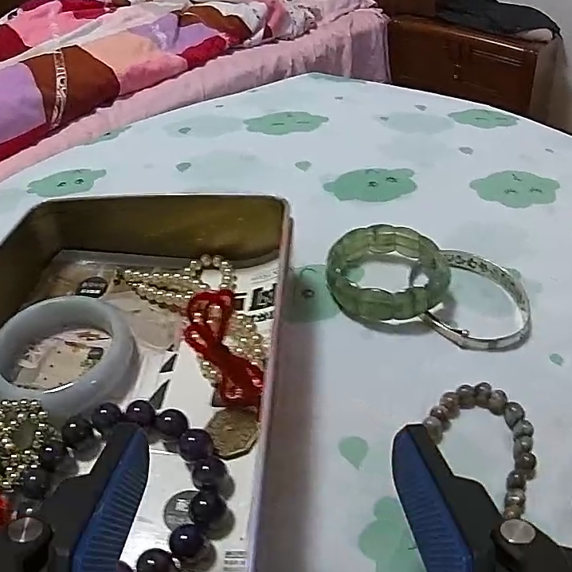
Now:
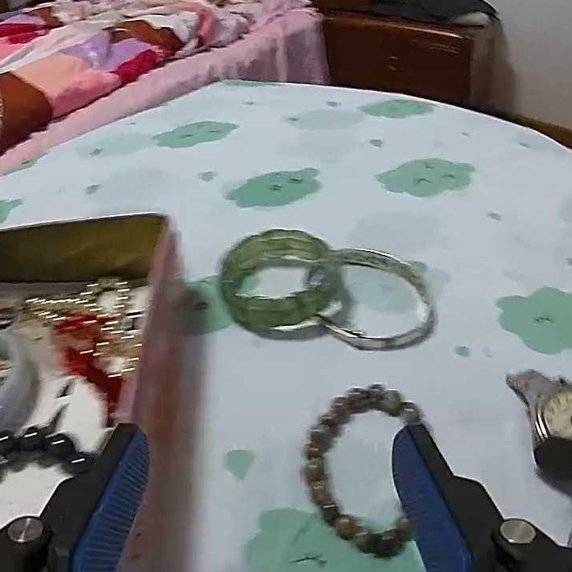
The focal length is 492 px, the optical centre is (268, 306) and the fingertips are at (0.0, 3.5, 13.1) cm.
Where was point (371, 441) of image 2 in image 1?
[477, 438]
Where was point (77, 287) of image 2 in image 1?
[175, 263]
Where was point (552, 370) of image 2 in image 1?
out of view
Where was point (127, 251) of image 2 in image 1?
[228, 231]
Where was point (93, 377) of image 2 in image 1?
[206, 354]
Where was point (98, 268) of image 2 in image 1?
[197, 246]
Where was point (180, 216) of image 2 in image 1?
[291, 201]
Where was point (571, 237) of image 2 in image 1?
out of view
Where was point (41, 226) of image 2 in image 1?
[144, 197]
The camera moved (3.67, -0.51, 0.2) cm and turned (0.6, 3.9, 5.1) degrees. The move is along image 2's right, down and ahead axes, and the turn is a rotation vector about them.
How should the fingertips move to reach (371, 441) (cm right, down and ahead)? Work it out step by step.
Same point in image 1: (477, 438)
Lens distortion: too large to triangulate
Estimated depth ≈ 18.5 cm
Right of the camera ≈ 4.1 cm
Down from the camera ≈ 5.3 cm
From the fingertips = (right, down, depth) - fingertips = (4.1, 5.3, 18.5) - (0.0, 3.5, 13.1) = (4.1, 1.8, 5.4) cm
Between the fingers? no
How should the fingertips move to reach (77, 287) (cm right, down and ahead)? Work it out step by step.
Same point in image 1: (175, 263)
Lens distortion: too large to triangulate
Estimated depth ≈ 26.6 cm
Right of the camera ≈ -10.9 cm
Down from the camera ≈ -1.1 cm
From the fingertips = (right, down, depth) - fingertips = (-10.9, -1.1, 26.6) - (0.0, 3.5, 13.1) = (-10.9, -4.6, 13.5) cm
Between the fingers? no
